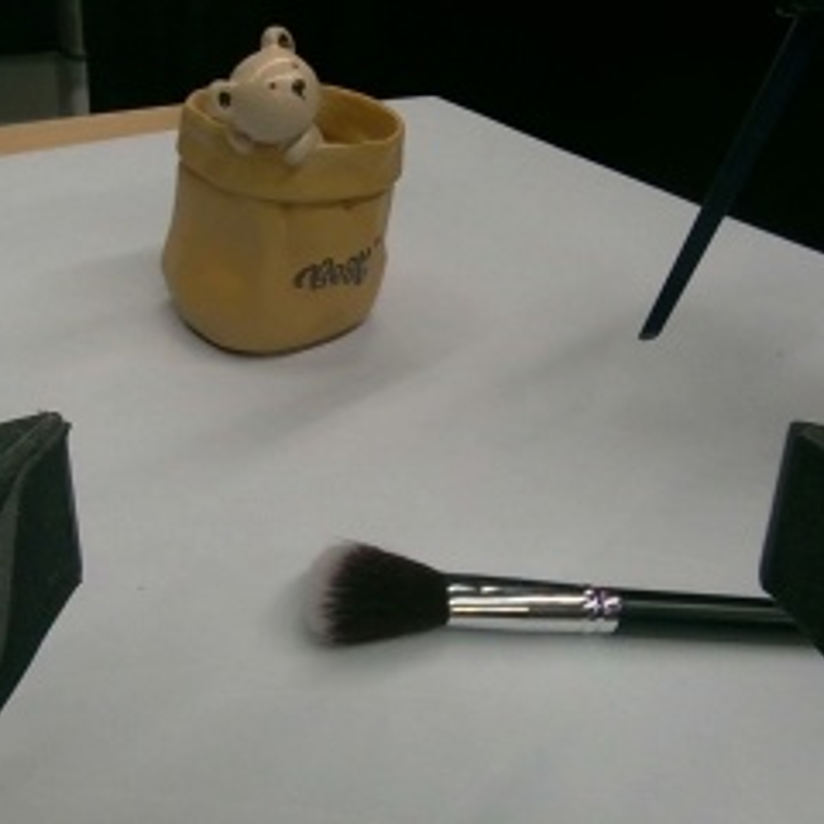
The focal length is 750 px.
### how big is the thin dark brush lengthwise
(in centimeters)
Taking its longest dimension, the thin dark brush measures about 3.3 centimetres.

### In the real world, how wide is the thin dark brush? (in centimeters)
The thin dark brush has a width of 2.1 centimetres.

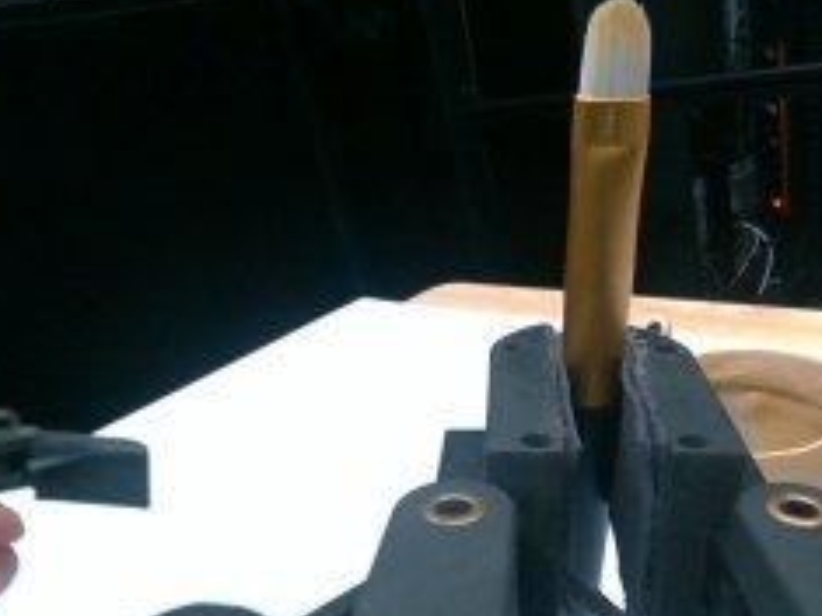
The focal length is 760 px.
### how big is the gold ferrule lengthwise
(in centimeters)
Taking its longest dimension, the gold ferrule measures about 4.0 centimetres.

